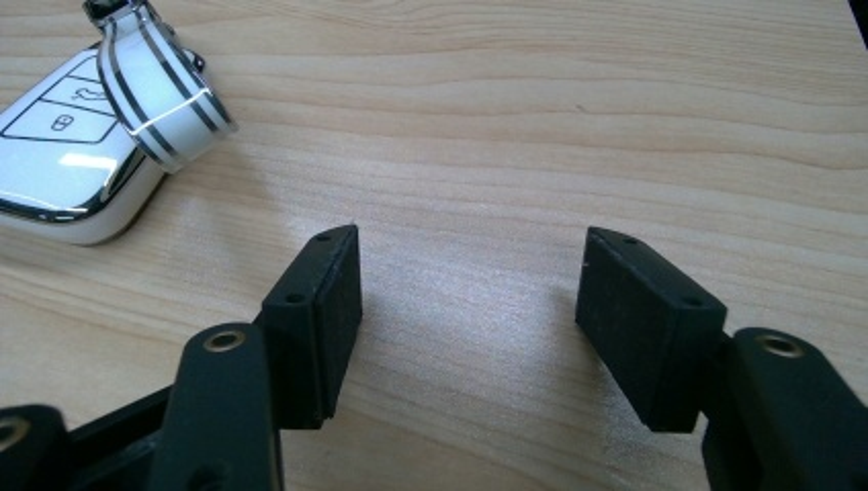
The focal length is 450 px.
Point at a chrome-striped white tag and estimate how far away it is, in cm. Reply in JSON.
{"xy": [164, 86], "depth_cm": 8.6}
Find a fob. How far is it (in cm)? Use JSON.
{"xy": [72, 156], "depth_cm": 10.8}
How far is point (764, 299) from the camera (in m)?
0.11
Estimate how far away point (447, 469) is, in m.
0.09
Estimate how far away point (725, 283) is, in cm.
11.3
